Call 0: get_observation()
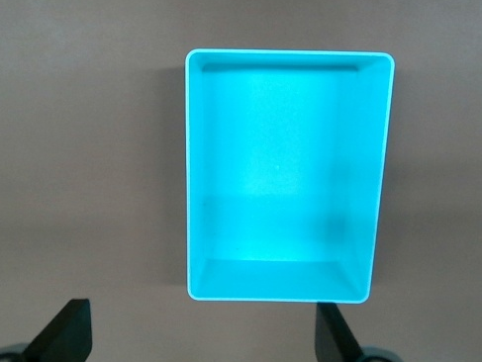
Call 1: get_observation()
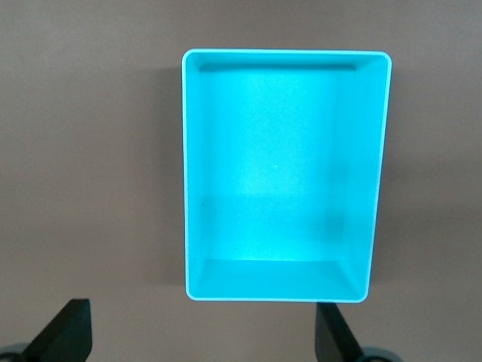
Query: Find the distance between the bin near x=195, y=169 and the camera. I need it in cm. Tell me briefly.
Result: The bin near x=195, y=169 is at a depth of 51.3 cm.
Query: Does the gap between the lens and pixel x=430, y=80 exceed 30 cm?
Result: Yep
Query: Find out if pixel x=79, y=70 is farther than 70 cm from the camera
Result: Nope
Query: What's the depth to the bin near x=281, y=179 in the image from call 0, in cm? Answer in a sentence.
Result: The estimated depth of the bin near x=281, y=179 in the image from call 0 from the camera is 55.3 cm.
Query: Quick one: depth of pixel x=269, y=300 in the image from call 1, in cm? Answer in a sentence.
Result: The depth of pixel x=269, y=300 in the image from call 1 is 49.9 cm.
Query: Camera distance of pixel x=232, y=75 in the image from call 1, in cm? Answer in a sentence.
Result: Along the camera's viewing axis, pixel x=232, y=75 in the image from call 1 is 51.5 cm out.
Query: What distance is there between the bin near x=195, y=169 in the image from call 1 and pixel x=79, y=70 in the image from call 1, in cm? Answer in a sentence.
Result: The bin near x=195, y=169 in the image from call 1 and pixel x=79, y=70 in the image from call 1 are 21.2 cm apart.
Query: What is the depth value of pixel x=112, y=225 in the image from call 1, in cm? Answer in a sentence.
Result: From where the picture was taken, pixel x=112, y=225 in the image from call 1 is about 57.5 cm away.
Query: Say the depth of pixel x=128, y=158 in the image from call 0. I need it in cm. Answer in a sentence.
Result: Pixel x=128, y=158 in the image from call 0 has a depth from the camera of 54.8 cm.
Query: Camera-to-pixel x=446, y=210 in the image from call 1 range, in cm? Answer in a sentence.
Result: From the lens, pixel x=446, y=210 in the image from call 1 is about 56.9 cm away.
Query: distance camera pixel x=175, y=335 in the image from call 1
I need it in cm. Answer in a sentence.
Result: The photo places pixel x=175, y=335 in the image from call 1 at a depth of 62.3 cm.
